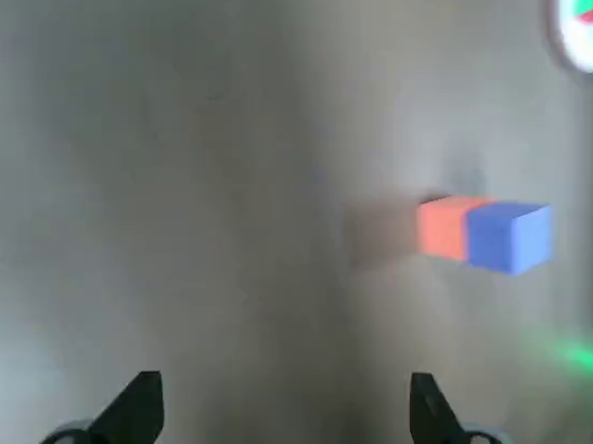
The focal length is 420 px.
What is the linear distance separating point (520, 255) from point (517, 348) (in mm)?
326

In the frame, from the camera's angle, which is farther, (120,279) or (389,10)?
(389,10)

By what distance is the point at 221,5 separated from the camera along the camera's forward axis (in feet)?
1.181

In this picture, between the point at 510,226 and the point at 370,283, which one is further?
the point at 370,283

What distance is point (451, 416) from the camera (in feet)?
0.350

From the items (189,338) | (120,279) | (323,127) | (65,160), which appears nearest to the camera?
(65,160)

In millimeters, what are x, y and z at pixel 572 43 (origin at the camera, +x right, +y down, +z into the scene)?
(395, -255, 593)

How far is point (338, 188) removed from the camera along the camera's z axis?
441 mm

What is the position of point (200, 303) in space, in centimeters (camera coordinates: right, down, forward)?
(-8.7, 7.4, 37.9)

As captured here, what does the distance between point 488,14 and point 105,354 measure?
0.564m

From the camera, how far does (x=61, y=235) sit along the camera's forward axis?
319 mm

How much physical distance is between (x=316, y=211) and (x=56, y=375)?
0.871ft

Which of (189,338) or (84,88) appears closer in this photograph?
(84,88)

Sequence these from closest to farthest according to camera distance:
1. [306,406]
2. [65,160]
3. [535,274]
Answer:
[65,160], [306,406], [535,274]

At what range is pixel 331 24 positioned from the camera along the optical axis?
41.4 centimetres

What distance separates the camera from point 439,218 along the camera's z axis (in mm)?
475

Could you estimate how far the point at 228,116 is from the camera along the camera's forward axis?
374mm

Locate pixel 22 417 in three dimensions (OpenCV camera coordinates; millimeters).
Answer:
(-208, 149, 318)

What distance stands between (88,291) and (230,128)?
0.179 meters

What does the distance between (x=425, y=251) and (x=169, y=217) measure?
0.310 metres

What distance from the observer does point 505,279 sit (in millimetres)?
614

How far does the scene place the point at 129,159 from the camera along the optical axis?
0.338 m

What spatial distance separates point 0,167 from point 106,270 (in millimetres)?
101
